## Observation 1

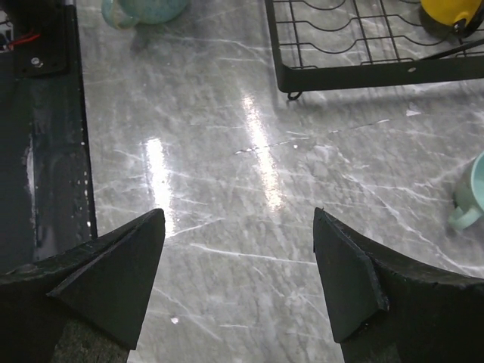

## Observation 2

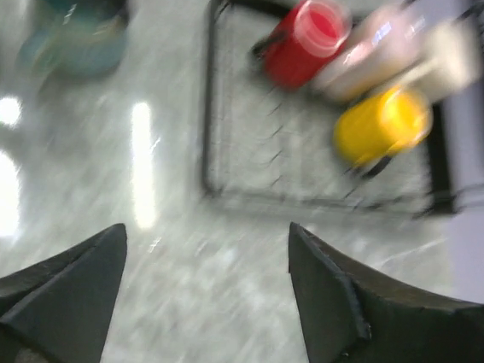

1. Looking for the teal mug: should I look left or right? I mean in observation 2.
left
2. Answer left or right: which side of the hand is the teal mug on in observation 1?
left
